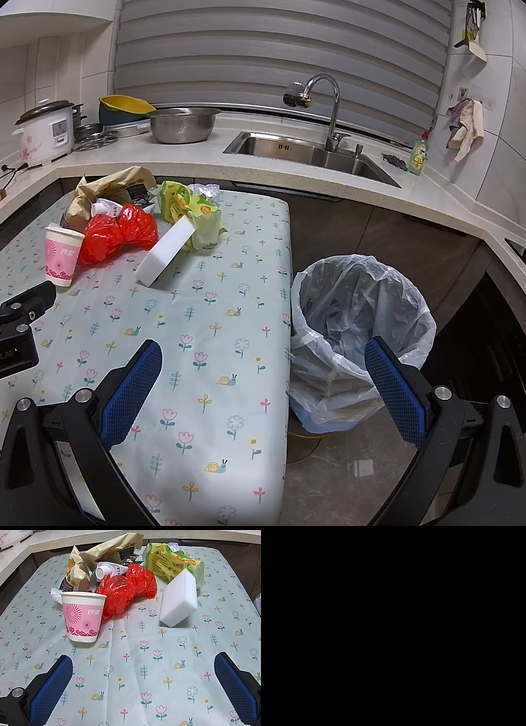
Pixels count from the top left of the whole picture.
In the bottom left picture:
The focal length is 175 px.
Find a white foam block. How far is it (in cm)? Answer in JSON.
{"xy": [179, 598], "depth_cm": 29.2}
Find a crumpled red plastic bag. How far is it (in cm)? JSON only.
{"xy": [127, 591], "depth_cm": 32.6}
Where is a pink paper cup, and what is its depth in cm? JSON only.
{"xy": [83, 616], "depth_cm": 28.1}
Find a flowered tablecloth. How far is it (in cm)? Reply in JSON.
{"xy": [141, 703], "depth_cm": 22.1}
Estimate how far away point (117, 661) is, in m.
0.28
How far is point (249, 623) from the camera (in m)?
0.31
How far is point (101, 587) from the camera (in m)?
0.33
